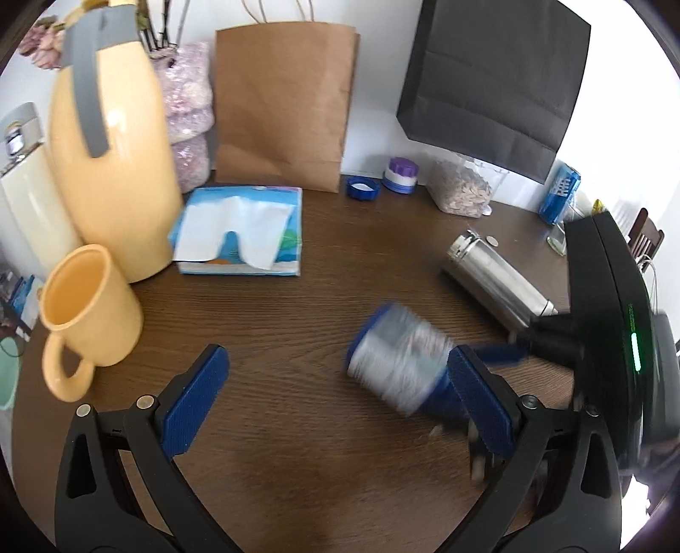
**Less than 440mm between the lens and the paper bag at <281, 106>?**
Yes

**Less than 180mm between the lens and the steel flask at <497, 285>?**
No

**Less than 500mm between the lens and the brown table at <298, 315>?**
Yes

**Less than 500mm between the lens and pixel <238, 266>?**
Yes

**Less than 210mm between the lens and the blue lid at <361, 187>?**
No

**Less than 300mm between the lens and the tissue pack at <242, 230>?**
Yes

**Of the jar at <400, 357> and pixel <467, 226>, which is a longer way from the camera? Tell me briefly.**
Pixel <467, 226> is more distant.

